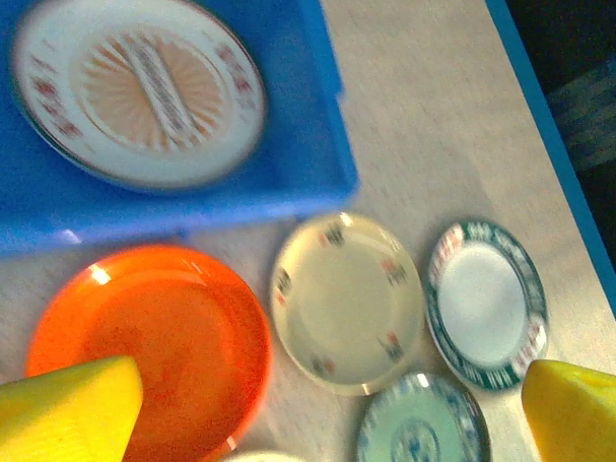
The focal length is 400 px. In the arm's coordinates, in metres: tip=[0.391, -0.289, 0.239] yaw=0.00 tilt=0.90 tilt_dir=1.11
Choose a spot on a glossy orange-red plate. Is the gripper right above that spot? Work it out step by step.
Glossy orange-red plate: pixel (163, 306)
Spot straight below the gripper: (179, 364)
Error right in the picture ≈ -0.015 m
Error up in the picture ≈ 0.040 m
Picture right, in the arm's axes = (cos(yaw), sin(yaw)) = (cos(0.00), sin(0.00)) = (1.000, 0.000)
Picture up, in the arm's axes = (-sin(yaw), cos(yaw)) = (0.000, 1.000)
Move = error right * picture right + error up * picture up = -0.015 * (1.000, 0.000) + 0.040 * (0.000, 1.000) = (-0.015, 0.040) m
Target = tip + move = (0.391, -0.289) + (-0.015, 0.040) = (0.376, -0.249) m
Length of the move = sqrt((-0.015)^2 + 0.040^2) = 0.043 m
Lined up (within 0.02 m)? 0.043 >= 0.02, so no
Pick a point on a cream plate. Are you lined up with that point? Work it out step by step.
Cream plate: pixel (346, 286)
Spot straight below the gripper: (179, 364)
Error right in the picture ≈ 0.138 m
Error up in the picture ≈ 0.068 m
Picture right, in the arm's axes = (cos(yaw), sin(yaw)) = (cos(0.00), sin(0.00)) = (1.000, 0.000)
Picture up, in the arm's axes = (-sin(yaw), cos(yaw)) = (0.000, 1.000)
Move = error right * picture right + error up * picture up = 0.138 * (1.000, 0.000) + 0.068 * (0.000, 1.000) = (0.138, 0.068) m
Target = tip + move = (0.391, -0.289) + (0.138, 0.068) = (0.529, -0.221) m
Length of the move = sqrt(0.138^2 + 0.068^2) = 0.154 m
Lined up (within 0.02 m)? 0.154 >= 0.02, so no
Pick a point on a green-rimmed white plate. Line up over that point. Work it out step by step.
Green-rimmed white plate: pixel (485, 301)
Spot straight below the gripper: (179, 364)
Error right in the picture ≈ 0.312 m
Error up in the picture ≈ 0.067 m
Picture right, in the arm's axes = (cos(yaw), sin(yaw)) = (cos(0.00), sin(0.00)) = (1.000, 0.000)
Picture up, in the arm's axes = (-sin(yaw), cos(yaw)) = (0.000, 1.000)
Move = error right * picture right + error up * picture up = 0.312 * (1.000, 0.000) + 0.067 * (0.000, 1.000) = (0.312, 0.067) m
Target = tip + move = (0.391, -0.289) + (0.312, 0.067) = (0.703, -0.222) m
Length of the move = sqrt(0.312^2 + 0.067^2) = 0.319 m
Lined up already (within 0.02 m)? 0.319 >= 0.02, so no
